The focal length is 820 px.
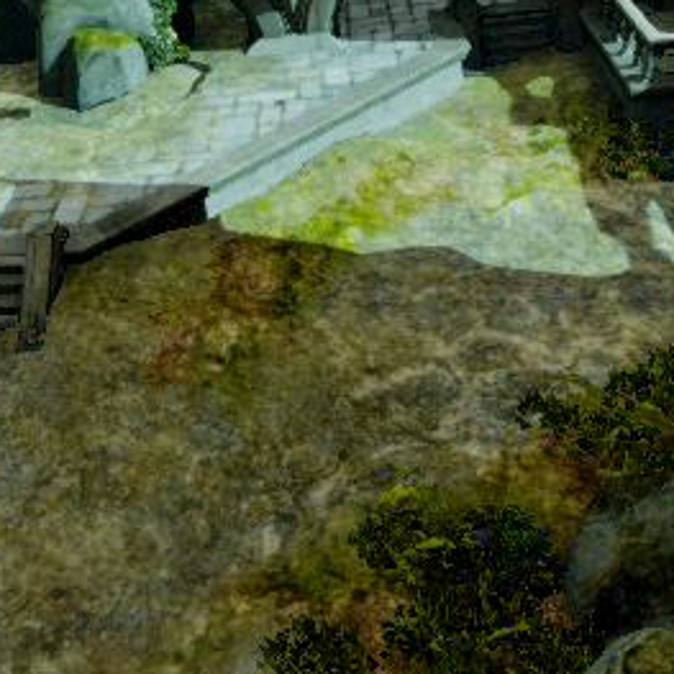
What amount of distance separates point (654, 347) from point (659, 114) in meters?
6.52

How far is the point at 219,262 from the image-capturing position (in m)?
15.1

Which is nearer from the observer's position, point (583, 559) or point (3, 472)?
point (583, 559)

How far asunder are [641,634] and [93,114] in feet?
53.5

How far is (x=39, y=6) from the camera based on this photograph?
60.2 feet

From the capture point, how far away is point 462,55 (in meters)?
19.7

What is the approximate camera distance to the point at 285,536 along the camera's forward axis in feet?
37.4

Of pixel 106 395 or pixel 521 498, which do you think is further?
pixel 106 395

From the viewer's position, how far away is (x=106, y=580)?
10736mm

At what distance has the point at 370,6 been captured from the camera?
22.2 metres

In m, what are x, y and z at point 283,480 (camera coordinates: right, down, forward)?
(-0.86, 2.07, 12.12)

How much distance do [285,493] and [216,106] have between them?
9.96 metres

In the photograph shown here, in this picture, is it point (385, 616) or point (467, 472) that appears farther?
point (467, 472)

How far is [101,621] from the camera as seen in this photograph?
10.2 metres

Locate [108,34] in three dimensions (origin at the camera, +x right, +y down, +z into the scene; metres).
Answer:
(-5.35, -7.10, 18.25)

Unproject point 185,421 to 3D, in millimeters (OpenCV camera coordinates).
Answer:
(-2392, 1297, 12556)

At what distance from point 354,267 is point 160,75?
8005mm

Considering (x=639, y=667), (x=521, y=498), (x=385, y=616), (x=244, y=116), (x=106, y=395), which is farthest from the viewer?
(x=244, y=116)

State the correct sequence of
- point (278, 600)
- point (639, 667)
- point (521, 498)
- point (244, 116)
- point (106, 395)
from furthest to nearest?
point (244, 116), point (106, 395), point (521, 498), point (278, 600), point (639, 667)

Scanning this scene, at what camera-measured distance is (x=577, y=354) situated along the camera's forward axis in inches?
536

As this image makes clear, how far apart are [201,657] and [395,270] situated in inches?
316

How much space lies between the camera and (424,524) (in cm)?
1109

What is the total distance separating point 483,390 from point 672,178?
6698 mm
